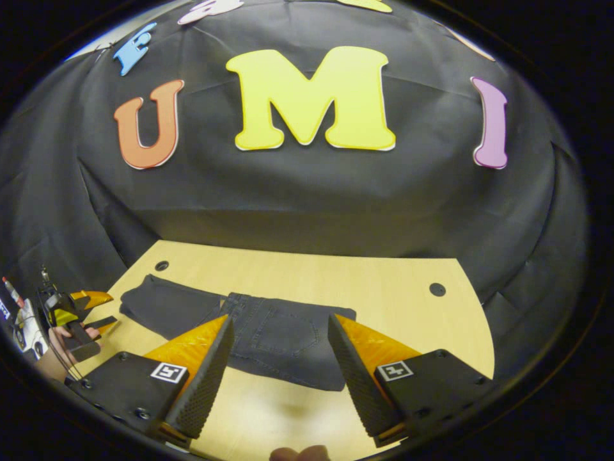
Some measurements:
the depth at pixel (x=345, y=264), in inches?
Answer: Roughly 23.3 in.
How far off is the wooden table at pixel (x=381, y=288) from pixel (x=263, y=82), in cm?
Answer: Estimated: 63.3 cm.
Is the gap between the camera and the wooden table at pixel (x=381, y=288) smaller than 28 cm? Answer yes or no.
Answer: no
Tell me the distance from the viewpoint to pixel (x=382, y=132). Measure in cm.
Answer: Depth: 36.9 cm.
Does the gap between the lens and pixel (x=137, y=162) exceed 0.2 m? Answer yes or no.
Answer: yes
